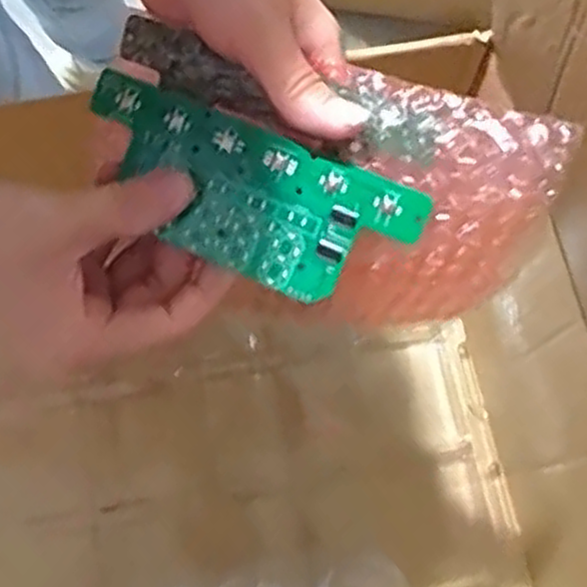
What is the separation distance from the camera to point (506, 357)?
0.601 m

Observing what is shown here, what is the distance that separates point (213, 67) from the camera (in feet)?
1.015

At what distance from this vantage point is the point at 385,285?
31.6 cm

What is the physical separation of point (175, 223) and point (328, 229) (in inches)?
2.40

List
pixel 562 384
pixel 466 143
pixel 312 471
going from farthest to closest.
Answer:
pixel 312 471 → pixel 562 384 → pixel 466 143

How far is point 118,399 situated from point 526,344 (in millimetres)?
348

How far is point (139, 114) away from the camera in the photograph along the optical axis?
302 mm

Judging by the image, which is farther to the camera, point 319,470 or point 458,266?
point 319,470

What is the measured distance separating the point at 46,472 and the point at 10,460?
0.100 ft

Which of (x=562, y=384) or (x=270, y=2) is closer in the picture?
(x=270, y=2)

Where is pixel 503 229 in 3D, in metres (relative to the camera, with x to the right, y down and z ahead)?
(0.076, -0.023, 0.283)

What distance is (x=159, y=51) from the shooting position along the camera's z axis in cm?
31.4

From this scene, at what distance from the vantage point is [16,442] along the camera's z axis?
64.8 cm

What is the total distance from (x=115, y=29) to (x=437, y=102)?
76.6 cm

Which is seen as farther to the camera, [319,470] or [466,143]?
[319,470]

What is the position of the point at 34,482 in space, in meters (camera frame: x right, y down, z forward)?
(-0.212, 0.154, 0.645)

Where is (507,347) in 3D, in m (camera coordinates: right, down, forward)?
(0.161, 0.040, 0.595)

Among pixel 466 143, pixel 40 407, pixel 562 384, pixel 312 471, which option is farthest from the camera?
pixel 312 471

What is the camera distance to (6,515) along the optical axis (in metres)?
0.639

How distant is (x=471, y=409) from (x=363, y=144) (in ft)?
1.422

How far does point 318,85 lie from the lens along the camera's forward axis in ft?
0.920

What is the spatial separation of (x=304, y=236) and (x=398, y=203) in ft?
0.121

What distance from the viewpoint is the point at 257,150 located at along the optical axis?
11.64 inches
